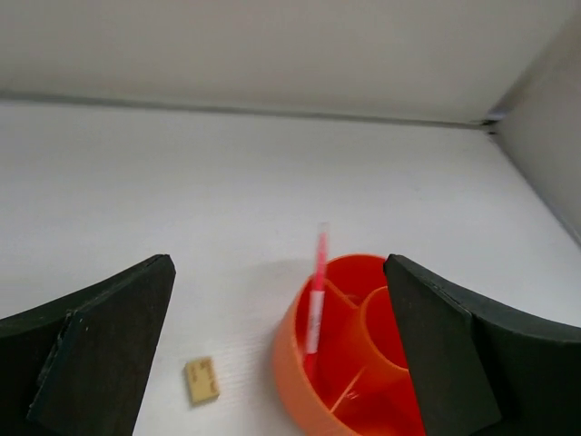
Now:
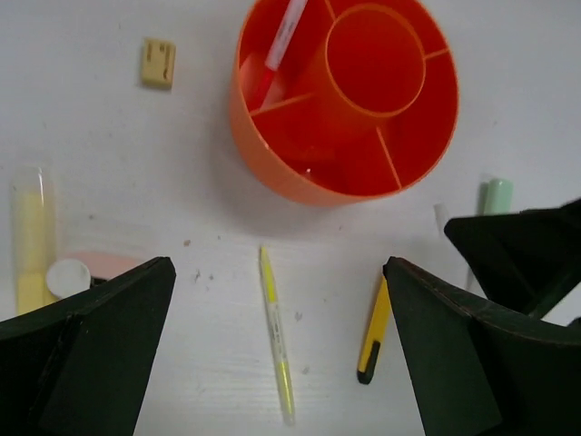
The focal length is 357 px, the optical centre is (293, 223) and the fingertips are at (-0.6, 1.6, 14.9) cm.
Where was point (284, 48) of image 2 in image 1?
[318, 335]
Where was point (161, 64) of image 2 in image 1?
[206, 380]
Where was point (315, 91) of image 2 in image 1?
[366, 363]
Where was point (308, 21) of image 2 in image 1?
[329, 310]
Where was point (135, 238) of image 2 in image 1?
out of view
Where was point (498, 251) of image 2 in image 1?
out of view
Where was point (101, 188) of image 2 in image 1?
out of view
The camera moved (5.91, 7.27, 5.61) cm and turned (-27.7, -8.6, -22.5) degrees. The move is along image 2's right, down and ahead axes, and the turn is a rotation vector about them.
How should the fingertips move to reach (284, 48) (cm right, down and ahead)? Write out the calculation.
Match in image 1: (318, 335)
Lens distortion: small
Corrected for the turn = (318, 335) rotated by (27.7, 8.6, 22.5) degrees = (360, 174)
Parallax in y = 174 - 48 = 126 px
Pixels from centre = 174 - 223 = -49 px
Depth = (focal length · move down - pixels from centre · move ahead) / parallax = (357 · 7.27 - (-49) · 5.61) / 126 = (2595.39 - (-274.89)) / 126 = 2870.28 / 126 = 22.8 cm
Right of the camera = (x - centre x) · depth / focal length = (284 - 293) · 22.8 / 357 = -0.6 cm
Down from the camera = (y - centre y) · depth / focal length = (48 - 223) · 22.8 / 357 = -11.2 cm
From the fingertips = (right, down, depth) - fingertips = (-0.6, -11.2, 22.8) - (-0.6, 1.6, 14.9) = (0.0, -12.8, 7.9) cm
Would the fingertips close on that exact spot? no
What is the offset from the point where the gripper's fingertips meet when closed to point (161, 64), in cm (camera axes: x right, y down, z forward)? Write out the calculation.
Match in image 1: (206, 380)
Lens distortion: small
Corrected for the turn = (206, 380) rotated by (27.7, 8.6, 22.5) degrees = (249, 170)
Parallax in y = 170 - 64 = 106 px
Pixels from centre = 170 - 223 = -53 px
Depth = (focal length · move down - pixels from centre · move ahead) / parallax = (357 · 7.27 - (-53) · 5.61) / 106 = (2595.39 - (-297.33)) / 106 = 2892.72 / 106 = 27.3 cm
Right of the camera ≈ -10.3 cm
Down from the camera ≈ -12.3 cm
From the fingertips = (right, down, depth) - fingertips = (-10.3, -12.3, 27.3) - (-0.6, 1.6, 14.9) = (-9.7, -13.9, 12.4) cm
Would the fingertips close on that exact spot? no
